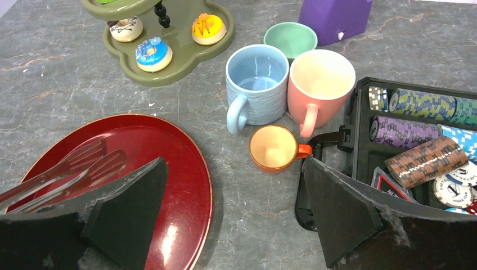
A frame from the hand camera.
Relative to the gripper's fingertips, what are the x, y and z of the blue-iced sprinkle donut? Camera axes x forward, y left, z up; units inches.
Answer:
12.1, 6.2, 7.0
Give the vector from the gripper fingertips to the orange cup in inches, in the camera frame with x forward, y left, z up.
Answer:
6.8, -2.1, 0.0
